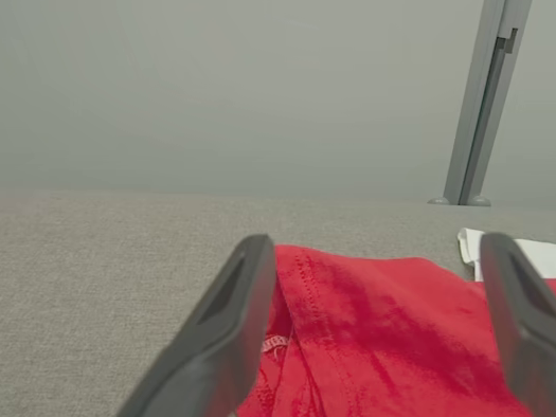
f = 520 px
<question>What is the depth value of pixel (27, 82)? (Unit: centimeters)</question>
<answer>71.4 cm</answer>
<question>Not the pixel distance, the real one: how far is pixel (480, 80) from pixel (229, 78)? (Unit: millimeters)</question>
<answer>351 mm</answer>
